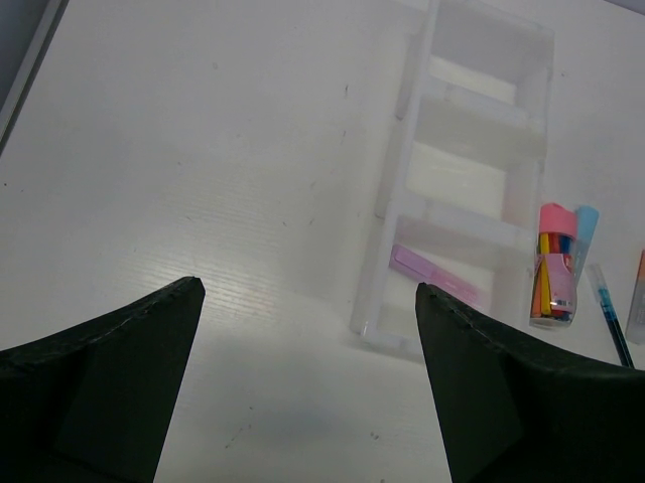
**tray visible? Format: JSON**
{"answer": true}

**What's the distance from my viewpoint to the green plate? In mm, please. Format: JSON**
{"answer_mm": null}

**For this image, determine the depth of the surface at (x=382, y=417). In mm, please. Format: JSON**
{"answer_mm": 371}

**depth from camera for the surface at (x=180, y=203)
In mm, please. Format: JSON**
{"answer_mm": 376}

